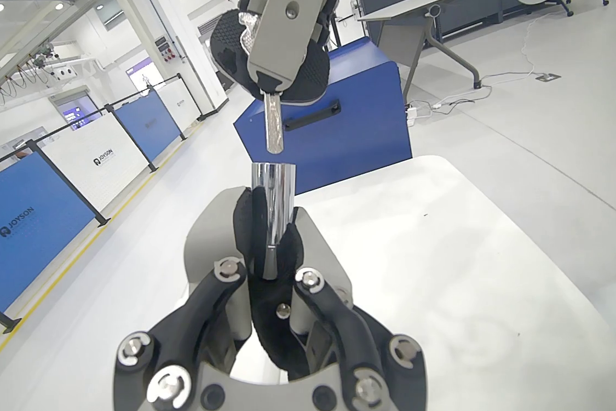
What would you say the width of the silver cylinder at (272, 179) is?
16mm.
Tell me the actual length of the silver cylinder at (272, 179).
A) 146mm
B) 72mm
C) 50mm
D) 102mm
C)
